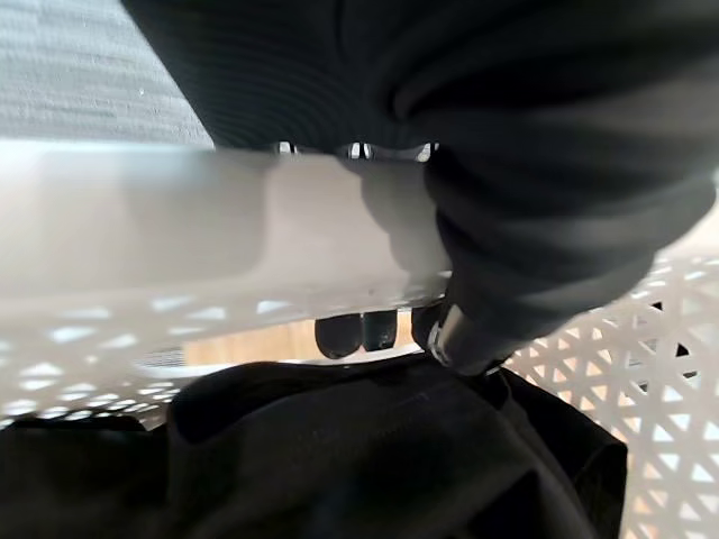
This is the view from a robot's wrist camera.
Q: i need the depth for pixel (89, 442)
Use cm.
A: Around 11.8 cm
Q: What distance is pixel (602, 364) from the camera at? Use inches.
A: Around 7.0 in
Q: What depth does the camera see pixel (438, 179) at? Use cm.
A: Around 6.3 cm
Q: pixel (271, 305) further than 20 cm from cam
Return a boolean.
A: False
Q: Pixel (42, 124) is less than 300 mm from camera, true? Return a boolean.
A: False
